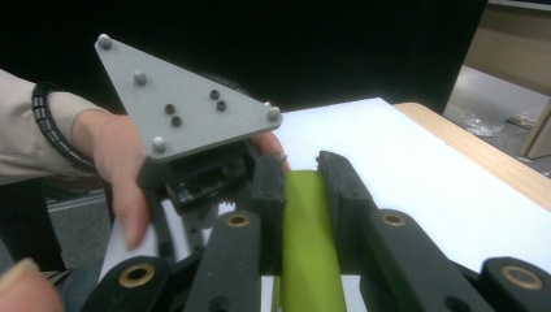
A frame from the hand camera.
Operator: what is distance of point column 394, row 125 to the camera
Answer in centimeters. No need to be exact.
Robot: 51
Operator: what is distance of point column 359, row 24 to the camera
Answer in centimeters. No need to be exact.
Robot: 118
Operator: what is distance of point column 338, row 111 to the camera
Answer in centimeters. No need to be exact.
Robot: 56
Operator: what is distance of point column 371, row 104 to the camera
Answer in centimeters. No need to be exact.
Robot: 58
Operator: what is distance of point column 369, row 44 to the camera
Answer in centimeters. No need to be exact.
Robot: 127
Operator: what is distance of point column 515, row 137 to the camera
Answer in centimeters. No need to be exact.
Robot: 160
